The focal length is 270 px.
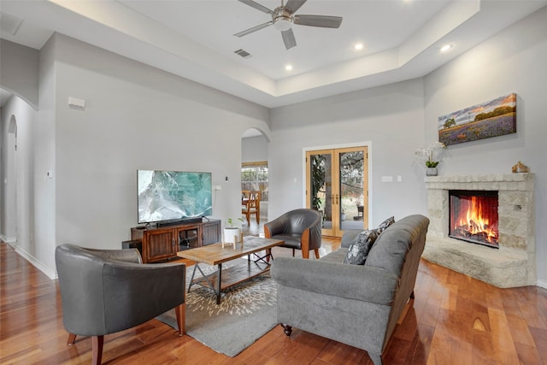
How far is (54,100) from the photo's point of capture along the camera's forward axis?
3.46 meters

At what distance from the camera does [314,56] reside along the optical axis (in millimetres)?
4887

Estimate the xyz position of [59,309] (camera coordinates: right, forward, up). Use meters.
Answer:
(-2.10, 2.65, -1.24)

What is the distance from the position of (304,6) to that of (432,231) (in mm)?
3998

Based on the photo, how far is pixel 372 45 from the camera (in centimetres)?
451

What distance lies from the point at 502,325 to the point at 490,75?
3.22m

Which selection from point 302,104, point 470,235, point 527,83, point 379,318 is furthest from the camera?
point 302,104

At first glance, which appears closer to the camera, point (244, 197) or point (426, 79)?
point (426, 79)

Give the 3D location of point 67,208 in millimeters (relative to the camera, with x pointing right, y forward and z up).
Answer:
(-2688, 3537, -335)

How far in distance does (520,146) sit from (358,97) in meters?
3.00

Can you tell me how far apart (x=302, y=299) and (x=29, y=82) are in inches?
189

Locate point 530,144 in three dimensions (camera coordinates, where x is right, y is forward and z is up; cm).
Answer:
(311, 327, 47)

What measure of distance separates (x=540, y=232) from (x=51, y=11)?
6166 millimetres

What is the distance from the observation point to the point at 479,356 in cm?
190

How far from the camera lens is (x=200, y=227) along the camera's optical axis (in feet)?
14.9

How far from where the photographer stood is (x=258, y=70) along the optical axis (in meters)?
5.46

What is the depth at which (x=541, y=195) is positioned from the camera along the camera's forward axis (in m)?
3.15

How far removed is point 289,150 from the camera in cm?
674

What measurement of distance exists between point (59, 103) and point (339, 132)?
16.1ft

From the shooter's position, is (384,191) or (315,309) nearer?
(315,309)

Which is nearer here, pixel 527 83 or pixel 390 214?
pixel 527 83

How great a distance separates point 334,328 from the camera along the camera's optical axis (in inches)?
73.1

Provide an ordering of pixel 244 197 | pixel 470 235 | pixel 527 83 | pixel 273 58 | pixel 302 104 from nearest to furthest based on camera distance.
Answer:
1. pixel 527 83
2. pixel 470 235
3. pixel 273 58
4. pixel 302 104
5. pixel 244 197
